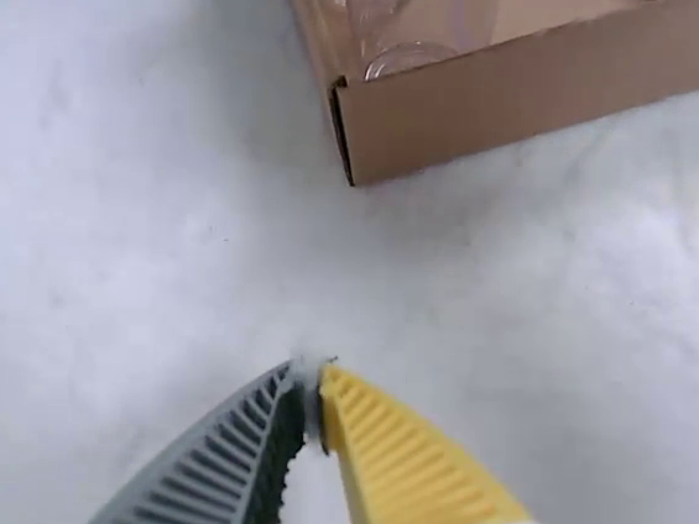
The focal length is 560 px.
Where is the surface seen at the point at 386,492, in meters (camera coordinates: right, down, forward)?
(0.006, 0.037, 0.090)

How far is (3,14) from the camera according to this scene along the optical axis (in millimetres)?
234

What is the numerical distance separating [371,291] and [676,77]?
118 mm

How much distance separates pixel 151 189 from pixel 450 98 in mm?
106

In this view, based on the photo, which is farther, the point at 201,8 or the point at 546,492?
the point at 201,8

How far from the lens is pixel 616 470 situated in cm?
14.8

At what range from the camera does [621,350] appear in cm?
15.9

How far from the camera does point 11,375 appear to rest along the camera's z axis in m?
0.17

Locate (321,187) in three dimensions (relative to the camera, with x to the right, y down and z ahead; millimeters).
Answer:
(-10, -25, 188)

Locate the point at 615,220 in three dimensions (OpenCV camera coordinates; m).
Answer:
(0.082, -0.013, 0.174)

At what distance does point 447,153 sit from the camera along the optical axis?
0.597 ft

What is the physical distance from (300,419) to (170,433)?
0.192ft

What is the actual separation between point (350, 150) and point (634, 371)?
0.10 m

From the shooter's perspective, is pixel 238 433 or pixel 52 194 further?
pixel 52 194

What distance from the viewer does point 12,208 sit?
7.73 inches

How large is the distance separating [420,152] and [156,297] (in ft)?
0.31

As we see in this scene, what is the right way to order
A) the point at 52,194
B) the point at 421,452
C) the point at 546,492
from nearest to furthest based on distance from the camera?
the point at 421,452
the point at 546,492
the point at 52,194

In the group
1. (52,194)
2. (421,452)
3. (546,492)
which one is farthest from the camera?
(52,194)

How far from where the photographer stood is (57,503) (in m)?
0.16

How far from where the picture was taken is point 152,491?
8.5 cm

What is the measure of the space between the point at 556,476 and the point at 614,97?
117 millimetres

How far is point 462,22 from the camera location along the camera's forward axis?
0.691 ft
